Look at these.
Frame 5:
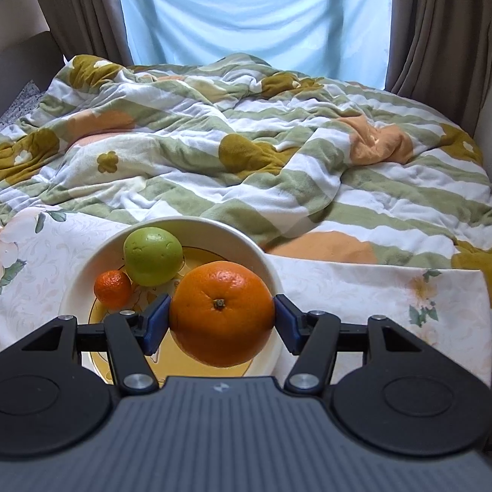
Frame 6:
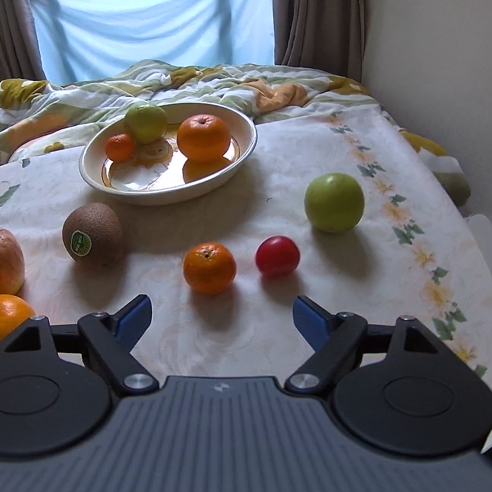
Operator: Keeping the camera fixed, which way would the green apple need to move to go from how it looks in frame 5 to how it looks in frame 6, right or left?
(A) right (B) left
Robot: A
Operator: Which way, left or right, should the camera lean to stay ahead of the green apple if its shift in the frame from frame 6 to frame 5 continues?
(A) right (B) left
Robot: B
